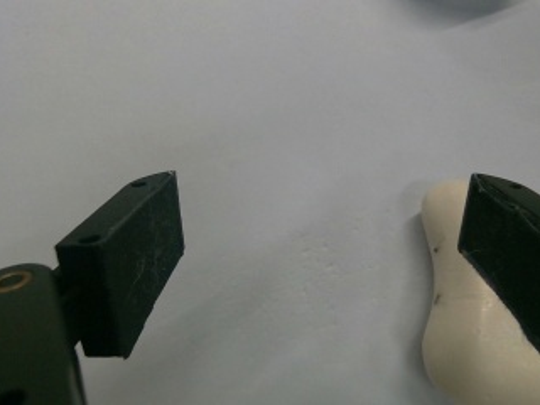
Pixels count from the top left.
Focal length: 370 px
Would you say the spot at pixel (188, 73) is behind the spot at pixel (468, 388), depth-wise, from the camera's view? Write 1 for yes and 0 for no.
1
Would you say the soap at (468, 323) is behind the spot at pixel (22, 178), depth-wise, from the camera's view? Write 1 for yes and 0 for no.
0
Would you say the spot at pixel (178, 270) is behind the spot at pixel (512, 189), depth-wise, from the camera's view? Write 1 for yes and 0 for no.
1
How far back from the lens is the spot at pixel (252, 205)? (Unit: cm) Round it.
17
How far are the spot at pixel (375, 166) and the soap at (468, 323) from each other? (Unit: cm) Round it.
9
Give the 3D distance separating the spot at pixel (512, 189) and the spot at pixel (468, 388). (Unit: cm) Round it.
7
